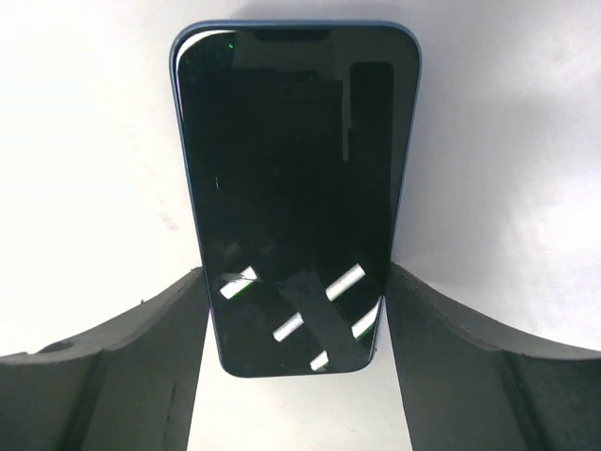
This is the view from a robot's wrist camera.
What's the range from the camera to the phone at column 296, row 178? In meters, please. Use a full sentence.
Along the camera's viewing axis, the phone at column 296, row 178 is 0.120 m out.
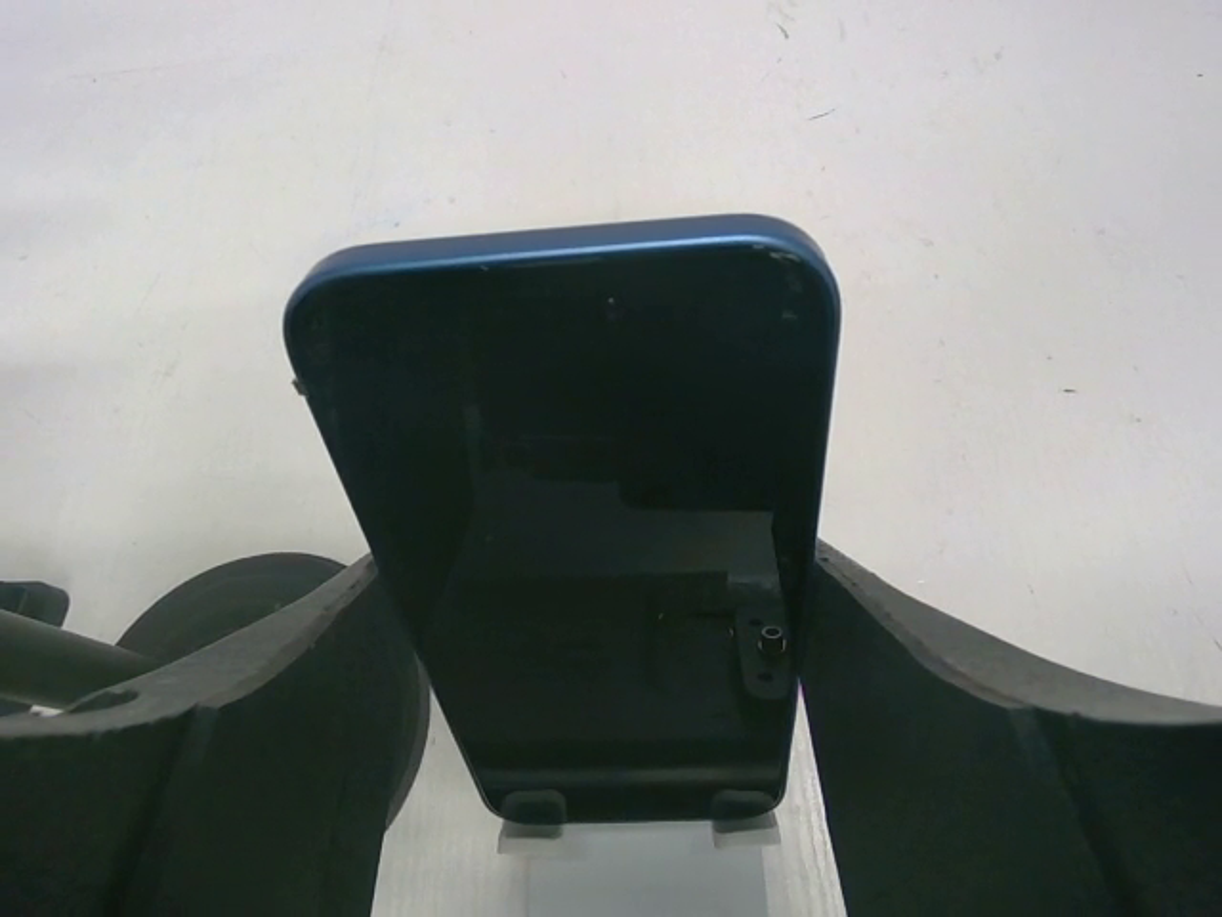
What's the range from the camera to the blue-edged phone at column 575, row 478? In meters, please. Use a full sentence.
Along the camera's viewing axis, the blue-edged phone at column 575, row 478 is 0.112 m out.
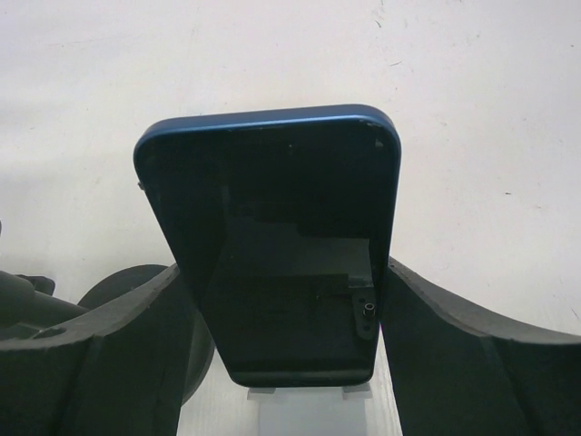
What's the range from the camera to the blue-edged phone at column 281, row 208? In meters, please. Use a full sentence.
Along the camera's viewing axis, the blue-edged phone at column 281, row 208 is 0.103 m out.
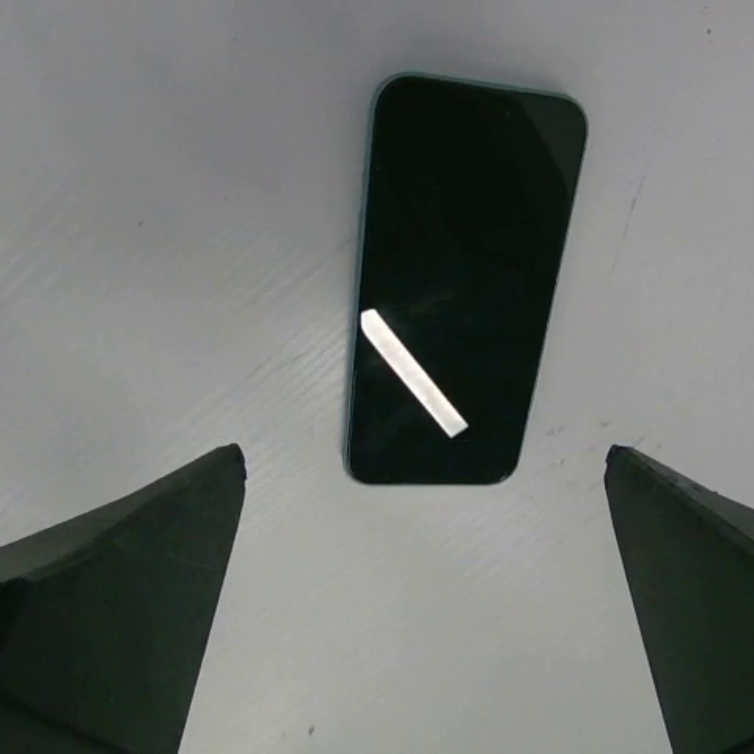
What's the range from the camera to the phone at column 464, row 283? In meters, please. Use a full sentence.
Along the camera's viewing axis, the phone at column 464, row 283 is 0.217 m out.
